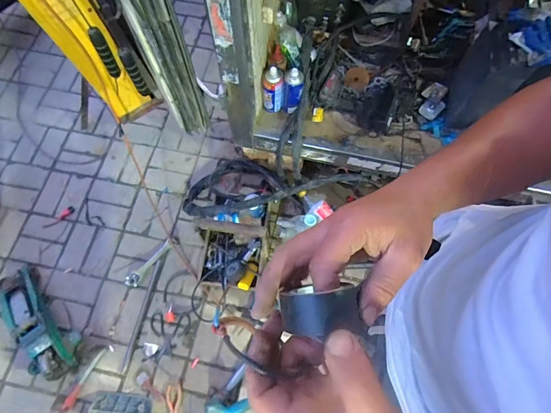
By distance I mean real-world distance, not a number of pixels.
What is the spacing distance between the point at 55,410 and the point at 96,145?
3.255 feet

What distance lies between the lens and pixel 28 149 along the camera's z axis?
142.9 cm

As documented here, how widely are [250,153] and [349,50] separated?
1.665 ft

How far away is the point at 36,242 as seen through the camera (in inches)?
50.92

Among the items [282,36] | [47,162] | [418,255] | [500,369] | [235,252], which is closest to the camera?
[418,255]

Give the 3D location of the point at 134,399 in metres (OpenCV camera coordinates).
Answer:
(-0.466, 0.638, 1.121)

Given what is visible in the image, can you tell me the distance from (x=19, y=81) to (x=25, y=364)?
121.4 centimetres

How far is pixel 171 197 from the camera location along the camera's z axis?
4.489 feet

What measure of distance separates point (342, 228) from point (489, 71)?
0.943m

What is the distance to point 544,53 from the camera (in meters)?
0.855

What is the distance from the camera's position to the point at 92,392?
1.125 meters

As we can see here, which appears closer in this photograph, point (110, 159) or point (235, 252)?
point (235, 252)

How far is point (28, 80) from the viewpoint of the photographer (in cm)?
154.8

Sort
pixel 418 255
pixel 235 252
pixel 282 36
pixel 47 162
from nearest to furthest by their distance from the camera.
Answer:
pixel 418 255
pixel 282 36
pixel 235 252
pixel 47 162

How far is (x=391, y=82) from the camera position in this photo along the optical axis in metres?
1.143

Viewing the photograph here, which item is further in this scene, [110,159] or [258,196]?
[110,159]

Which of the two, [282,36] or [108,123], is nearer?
[282,36]

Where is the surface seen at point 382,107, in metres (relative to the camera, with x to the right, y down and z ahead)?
(0.364, -0.337, 1.160)

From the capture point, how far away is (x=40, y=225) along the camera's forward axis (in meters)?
1.326

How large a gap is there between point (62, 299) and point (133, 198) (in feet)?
1.448

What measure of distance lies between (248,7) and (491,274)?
0.727m

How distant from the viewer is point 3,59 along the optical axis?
1.560 m

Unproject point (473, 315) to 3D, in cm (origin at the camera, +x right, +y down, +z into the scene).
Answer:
(17.6, 9.7, 30.2)
